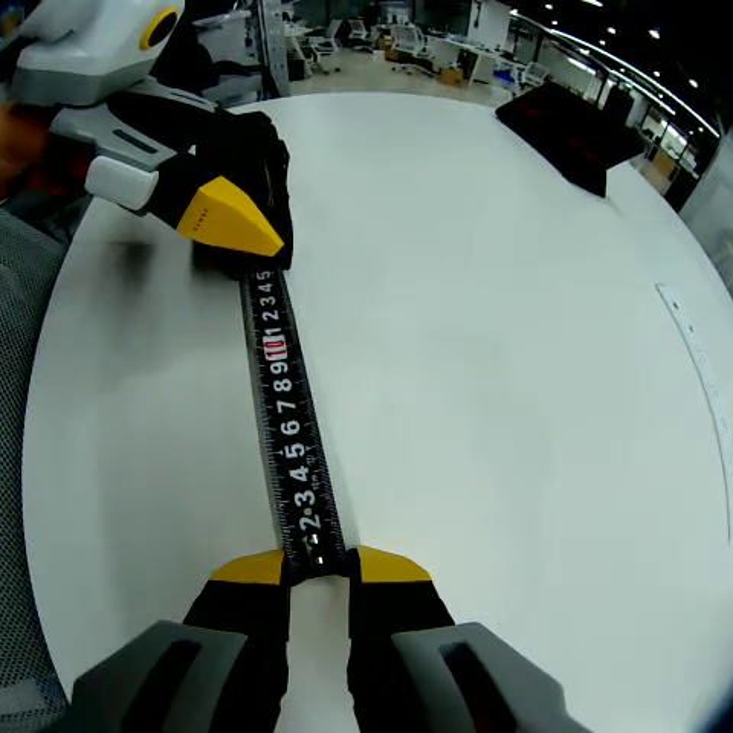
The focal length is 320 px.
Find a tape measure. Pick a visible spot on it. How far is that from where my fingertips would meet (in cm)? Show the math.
Where the fingertips would meet: at (330, 536), depth ≈ 12.5 cm
Tape measure: at (295, 461), depth ≈ 11.8 cm
Ahead = object depth − fingertip depth = 11.8 − 12.5 = -0.7 cm
Right of the fingertips ≈ -1.4 cm
Down from the fingertips ≈ -3.5 cm
Total distance = √(ahead² + right² + down²) = √((-0.7)² + (-1.4)² + (-3.5)²) = 3.8 cm
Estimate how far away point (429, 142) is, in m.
0.254
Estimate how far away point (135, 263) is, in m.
0.200
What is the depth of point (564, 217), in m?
0.201
